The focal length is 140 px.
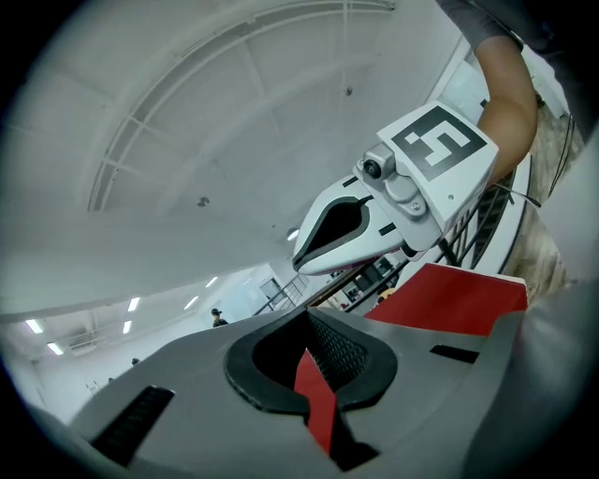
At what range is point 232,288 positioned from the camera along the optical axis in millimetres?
6764

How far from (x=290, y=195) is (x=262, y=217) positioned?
1.458 meters

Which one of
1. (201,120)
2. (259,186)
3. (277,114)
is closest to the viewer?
(201,120)

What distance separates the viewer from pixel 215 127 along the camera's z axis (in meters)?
1.888

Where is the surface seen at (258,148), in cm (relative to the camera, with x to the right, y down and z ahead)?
(-107.8, -213.3, 299.2)

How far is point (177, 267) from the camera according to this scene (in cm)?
225.3

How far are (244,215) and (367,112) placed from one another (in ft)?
18.398

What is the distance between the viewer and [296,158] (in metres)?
4.193

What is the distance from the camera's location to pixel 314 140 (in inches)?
155.47

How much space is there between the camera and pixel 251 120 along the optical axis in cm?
221.6

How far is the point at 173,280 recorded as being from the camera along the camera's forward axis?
6.754 ft

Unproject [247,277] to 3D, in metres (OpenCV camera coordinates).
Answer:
(-2.849, 2.030, 6.771)

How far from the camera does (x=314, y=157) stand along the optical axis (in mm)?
4668

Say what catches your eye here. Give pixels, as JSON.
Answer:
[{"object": "red table", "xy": [458, 300]}]

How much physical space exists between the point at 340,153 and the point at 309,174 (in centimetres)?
168.0

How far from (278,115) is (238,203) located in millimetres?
2683

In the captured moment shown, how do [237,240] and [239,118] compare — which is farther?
[237,240]
